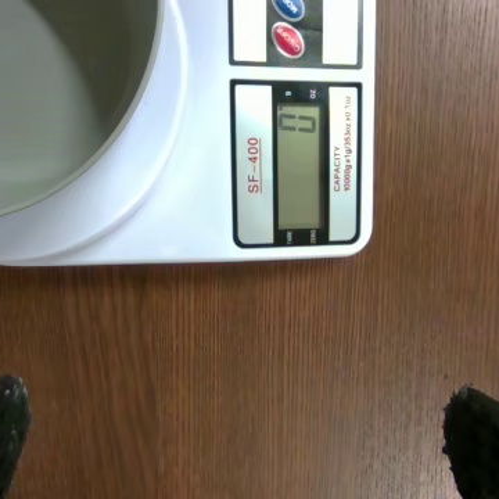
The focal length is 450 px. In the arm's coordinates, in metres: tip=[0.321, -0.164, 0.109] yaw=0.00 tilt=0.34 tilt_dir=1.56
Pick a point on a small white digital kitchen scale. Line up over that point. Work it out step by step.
Small white digital kitchen scale: pixel (230, 180)
Where the gripper would land: (243, 291)
Offset right in the picture: about -0.005 m
Offset up in the picture: about 0.051 m
Picture right, in the arm's axes = (cos(yaw), sin(yaw)) = (cos(0.00), sin(0.00)) = (1.000, 0.000)
Picture up, in the arm's axes = (-sin(yaw), cos(yaw)) = (0.000, 1.000)
Move = offset right * picture right + offset up * picture up = -0.005 * (1.000, 0.000) + 0.051 * (0.000, 1.000) = (-0.005, 0.051) m
Goal = tip + move = (0.321, -0.164) + (-0.005, 0.051) = (0.316, -0.113) m
Length of the move = sqrt((-0.005)^2 + 0.051^2) = 0.051 m
Lined up to begin with (within 0.02 m)? 0.051 >= 0.02, so no
